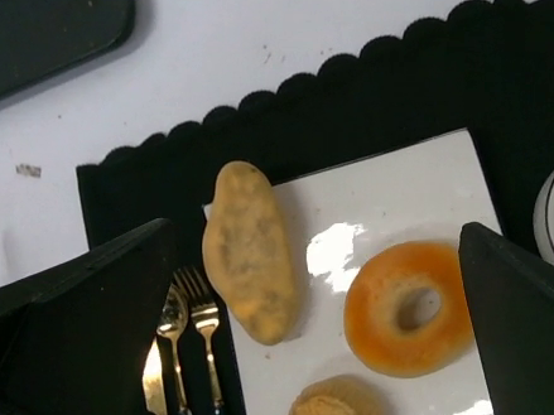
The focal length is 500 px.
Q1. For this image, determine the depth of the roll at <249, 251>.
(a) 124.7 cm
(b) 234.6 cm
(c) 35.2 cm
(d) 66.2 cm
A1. (c) 35.2 cm

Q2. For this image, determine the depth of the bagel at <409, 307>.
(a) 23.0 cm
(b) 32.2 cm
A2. (b) 32.2 cm

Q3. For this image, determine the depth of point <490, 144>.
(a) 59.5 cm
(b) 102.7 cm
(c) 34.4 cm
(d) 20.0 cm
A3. (c) 34.4 cm

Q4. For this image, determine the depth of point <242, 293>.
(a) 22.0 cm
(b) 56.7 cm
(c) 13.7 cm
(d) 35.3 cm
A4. (d) 35.3 cm

